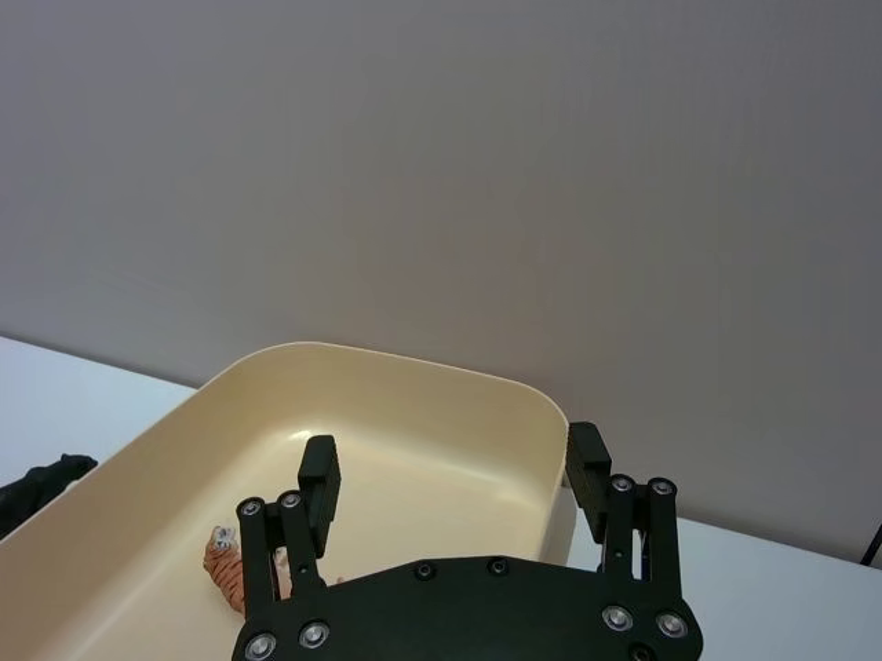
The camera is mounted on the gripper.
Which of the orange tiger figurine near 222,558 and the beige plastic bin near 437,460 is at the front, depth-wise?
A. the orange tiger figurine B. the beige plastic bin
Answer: A
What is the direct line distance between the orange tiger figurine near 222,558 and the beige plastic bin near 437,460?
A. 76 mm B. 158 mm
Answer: B
